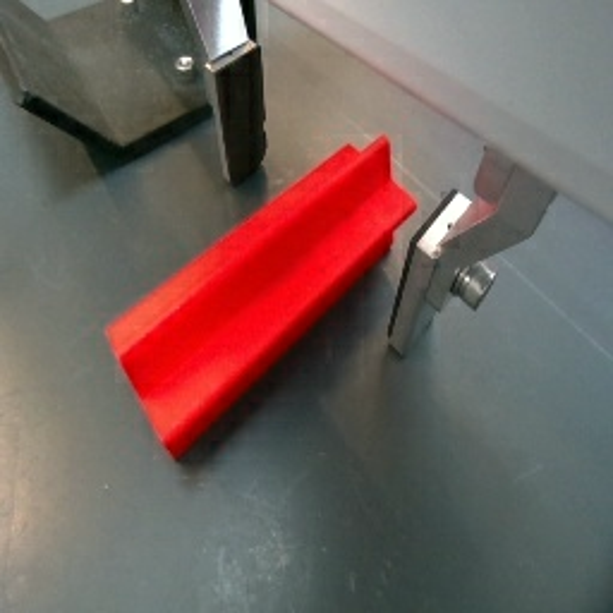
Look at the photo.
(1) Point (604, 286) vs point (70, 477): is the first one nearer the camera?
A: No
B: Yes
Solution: A
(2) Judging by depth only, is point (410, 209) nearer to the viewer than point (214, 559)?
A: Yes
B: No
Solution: B
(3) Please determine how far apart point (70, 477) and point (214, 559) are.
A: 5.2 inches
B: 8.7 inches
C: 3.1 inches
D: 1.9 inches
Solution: D
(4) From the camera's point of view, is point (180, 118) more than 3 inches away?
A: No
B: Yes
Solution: B
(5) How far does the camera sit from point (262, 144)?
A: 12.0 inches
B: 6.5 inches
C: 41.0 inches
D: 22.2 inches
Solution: B
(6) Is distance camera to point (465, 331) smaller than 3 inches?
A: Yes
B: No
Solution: B
